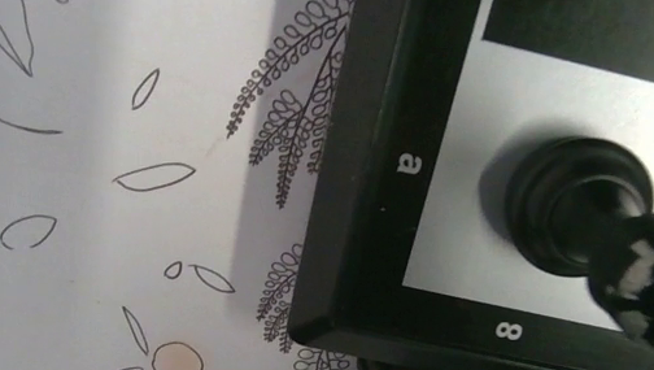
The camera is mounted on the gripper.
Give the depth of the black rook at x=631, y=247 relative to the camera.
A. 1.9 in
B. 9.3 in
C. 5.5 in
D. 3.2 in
A
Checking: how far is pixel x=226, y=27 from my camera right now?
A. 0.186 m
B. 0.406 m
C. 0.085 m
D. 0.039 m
C
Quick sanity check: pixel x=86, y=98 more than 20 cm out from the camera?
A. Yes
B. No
B
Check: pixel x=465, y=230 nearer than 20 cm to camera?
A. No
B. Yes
B
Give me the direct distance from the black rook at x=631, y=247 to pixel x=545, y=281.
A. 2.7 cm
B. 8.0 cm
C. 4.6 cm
A
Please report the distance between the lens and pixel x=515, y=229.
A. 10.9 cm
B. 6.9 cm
B
